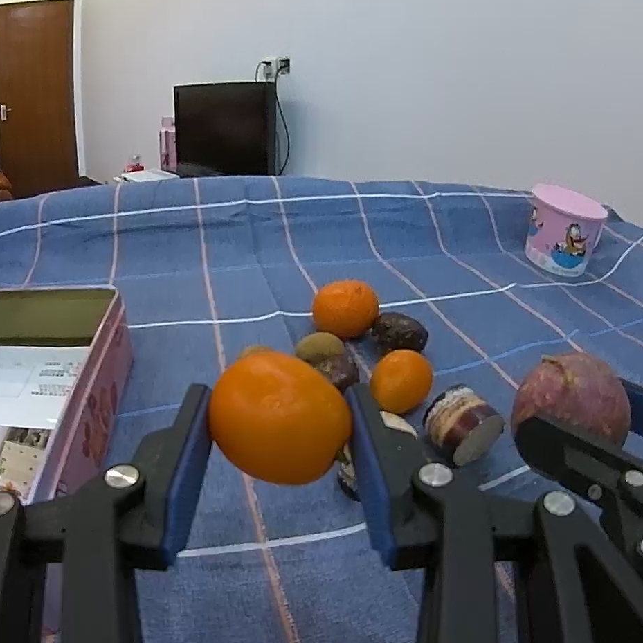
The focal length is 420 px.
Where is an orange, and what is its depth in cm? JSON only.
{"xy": [280, 422], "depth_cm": 10.0}
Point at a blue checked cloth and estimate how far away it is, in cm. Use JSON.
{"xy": [280, 613], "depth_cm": 12.2}
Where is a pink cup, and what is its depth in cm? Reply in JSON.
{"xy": [568, 223], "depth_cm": 38.7}
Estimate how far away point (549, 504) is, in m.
0.063
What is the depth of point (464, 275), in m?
0.398
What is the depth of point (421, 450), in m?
0.087
